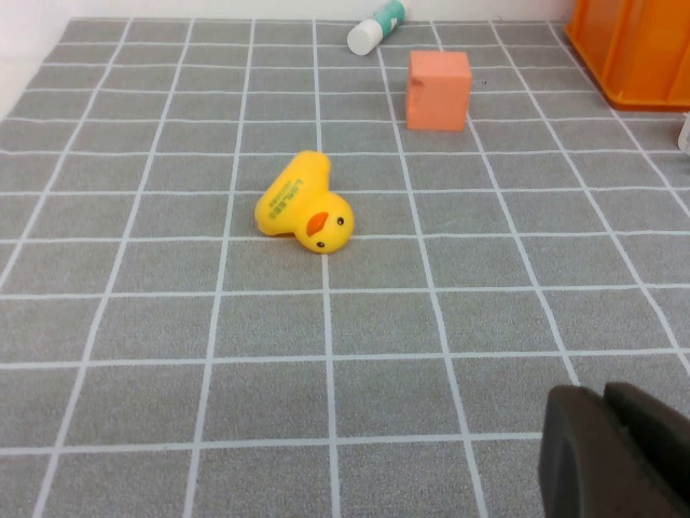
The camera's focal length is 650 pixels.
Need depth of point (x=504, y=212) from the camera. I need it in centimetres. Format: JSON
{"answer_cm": 35.0}
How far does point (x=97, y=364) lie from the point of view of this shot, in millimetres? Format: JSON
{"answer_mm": 268}
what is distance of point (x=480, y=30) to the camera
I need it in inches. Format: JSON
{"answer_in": 21.1}
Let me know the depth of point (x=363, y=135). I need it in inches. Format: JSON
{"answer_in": 16.0}
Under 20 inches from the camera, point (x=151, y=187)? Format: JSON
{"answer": true}
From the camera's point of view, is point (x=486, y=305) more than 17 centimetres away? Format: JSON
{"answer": true}
